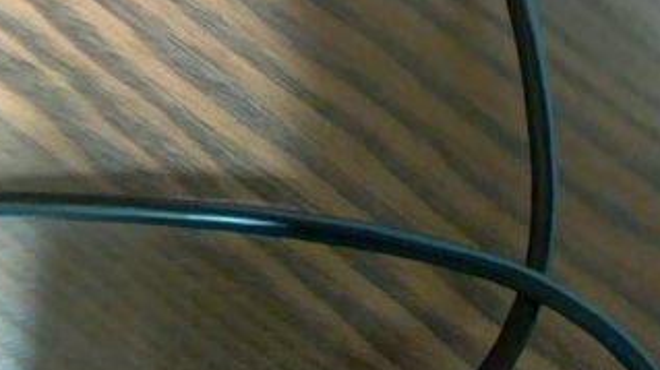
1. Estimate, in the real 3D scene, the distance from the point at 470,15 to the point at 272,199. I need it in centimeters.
5.8 centimeters
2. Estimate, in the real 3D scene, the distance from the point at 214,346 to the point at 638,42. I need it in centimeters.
11.2 centimeters
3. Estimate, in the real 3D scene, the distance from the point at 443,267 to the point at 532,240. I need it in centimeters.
1.9 centimeters
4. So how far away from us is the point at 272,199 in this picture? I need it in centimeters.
13.1 centimeters
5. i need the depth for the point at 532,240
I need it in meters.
0.137 meters
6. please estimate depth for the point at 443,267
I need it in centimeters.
13.4 centimeters
